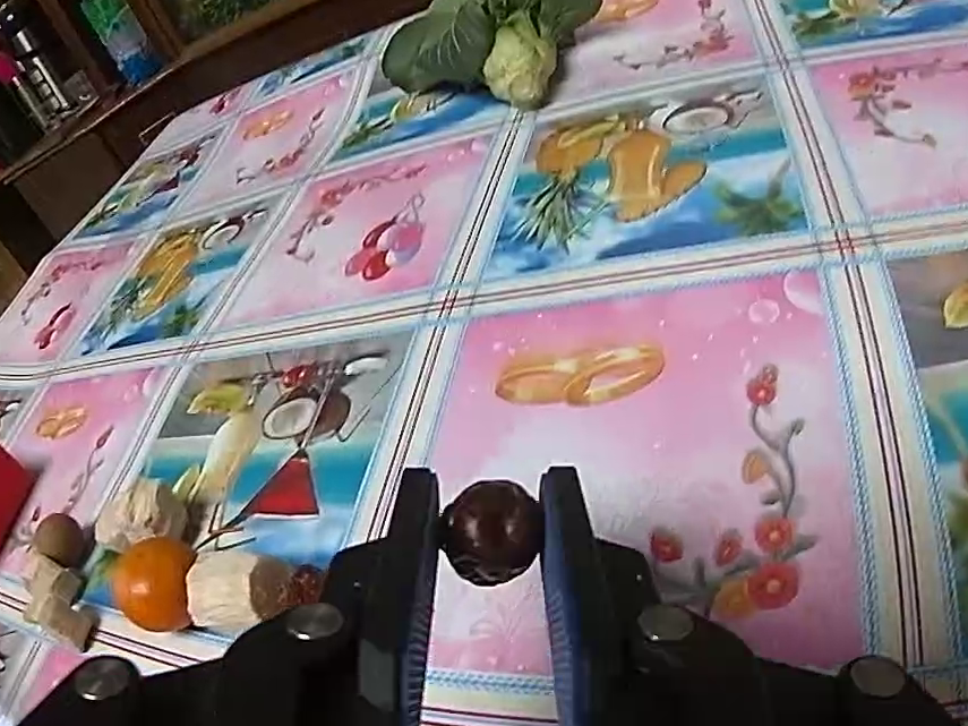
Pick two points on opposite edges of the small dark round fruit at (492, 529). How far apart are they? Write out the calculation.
Physical size ≈ 1.8 cm
Opposite edges: (492, 480), (492, 584)
Size in the image = 584 - 480 = 104 px
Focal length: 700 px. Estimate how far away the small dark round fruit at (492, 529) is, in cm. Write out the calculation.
Depth = focal length · physical size / size in the image = 700 · 1.8 / 104 = 12.1 cm
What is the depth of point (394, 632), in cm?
7.4
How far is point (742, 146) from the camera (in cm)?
26.8
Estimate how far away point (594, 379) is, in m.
0.207
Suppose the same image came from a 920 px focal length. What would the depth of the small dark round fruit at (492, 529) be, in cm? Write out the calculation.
Depth = focal length · physical size / size in the image = 920 · 1.8 / 104 = 15.9 cm
